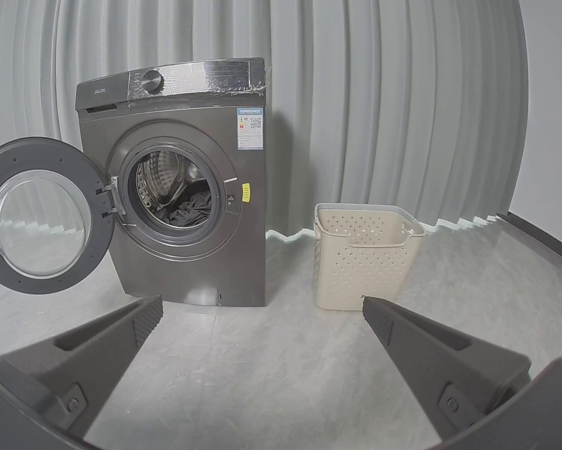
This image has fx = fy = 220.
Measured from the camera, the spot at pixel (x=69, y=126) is 82.5 centimeters away.
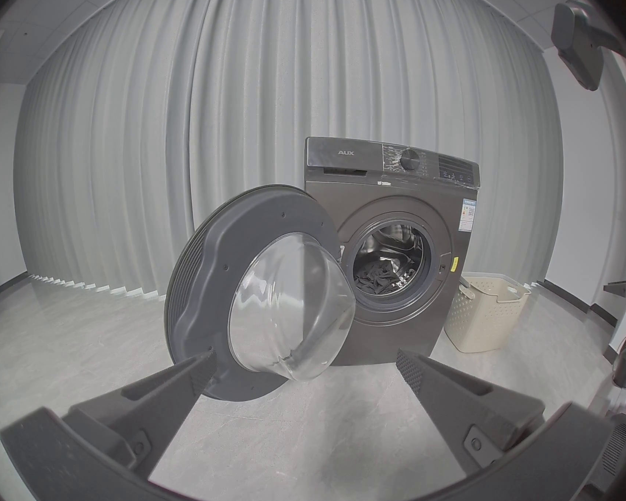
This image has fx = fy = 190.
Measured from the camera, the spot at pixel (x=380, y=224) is 55.6 centimeters away.
